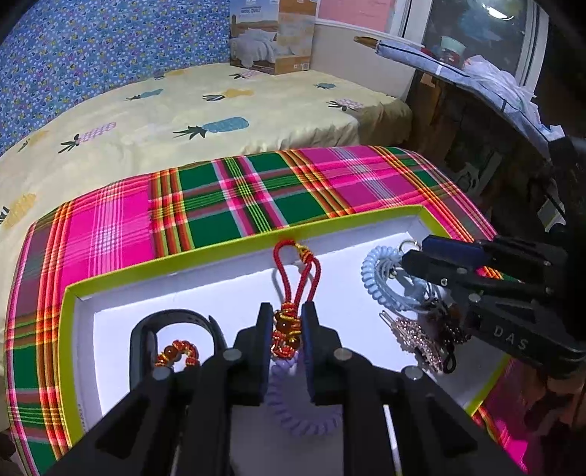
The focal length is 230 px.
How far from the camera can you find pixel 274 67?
96.9 cm

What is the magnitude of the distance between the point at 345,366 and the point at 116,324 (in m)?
0.137

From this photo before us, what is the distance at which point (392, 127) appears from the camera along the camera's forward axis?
79.8 centimetres

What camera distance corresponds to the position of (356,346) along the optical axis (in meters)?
0.127

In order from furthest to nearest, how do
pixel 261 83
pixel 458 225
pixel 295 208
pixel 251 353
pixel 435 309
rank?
1. pixel 261 83
2. pixel 458 225
3. pixel 295 208
4. pixel 435 309
5. pixel 251 353

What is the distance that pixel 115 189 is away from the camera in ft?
0.608

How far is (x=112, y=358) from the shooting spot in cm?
9.5

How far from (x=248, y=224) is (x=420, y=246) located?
0.503 feet

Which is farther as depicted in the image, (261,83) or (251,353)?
(261,83)

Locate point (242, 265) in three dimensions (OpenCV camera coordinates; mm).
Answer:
(-31, 17, 141)

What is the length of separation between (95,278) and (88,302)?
2.3 cm

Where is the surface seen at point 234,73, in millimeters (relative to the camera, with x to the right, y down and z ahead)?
(-284, -839, 942)

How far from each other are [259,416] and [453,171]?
135.9 centimetres

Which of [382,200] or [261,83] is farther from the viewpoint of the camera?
[261,83]

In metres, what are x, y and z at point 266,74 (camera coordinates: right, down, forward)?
(-0.130, -0.841, 0.981)

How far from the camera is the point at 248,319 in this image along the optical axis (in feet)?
0.427

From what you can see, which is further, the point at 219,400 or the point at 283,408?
the point at 283,408

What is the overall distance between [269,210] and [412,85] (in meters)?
1.131

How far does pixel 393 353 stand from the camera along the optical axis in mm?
126

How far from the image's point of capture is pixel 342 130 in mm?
579

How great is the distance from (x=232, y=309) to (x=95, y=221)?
15.9 centimetres

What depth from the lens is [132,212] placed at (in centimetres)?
17.0

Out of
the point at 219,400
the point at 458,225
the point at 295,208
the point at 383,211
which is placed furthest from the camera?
the point at 458,225
